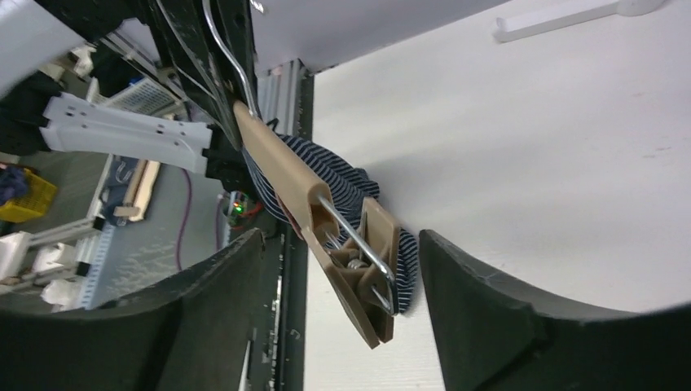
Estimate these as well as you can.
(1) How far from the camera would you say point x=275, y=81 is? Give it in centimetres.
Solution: 76.0 centimetres
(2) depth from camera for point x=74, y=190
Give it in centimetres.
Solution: 263.6 centimetres
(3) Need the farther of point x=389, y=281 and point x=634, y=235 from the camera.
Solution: Point x=634, y=235
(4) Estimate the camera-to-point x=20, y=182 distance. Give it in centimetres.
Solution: 259.2 centimetres
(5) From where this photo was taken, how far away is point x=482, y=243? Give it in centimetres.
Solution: 43.4 centimetres
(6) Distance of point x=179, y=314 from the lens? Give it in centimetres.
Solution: 7.1 centimetres
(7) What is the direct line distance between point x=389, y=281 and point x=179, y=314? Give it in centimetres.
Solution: 6.0 centimetres
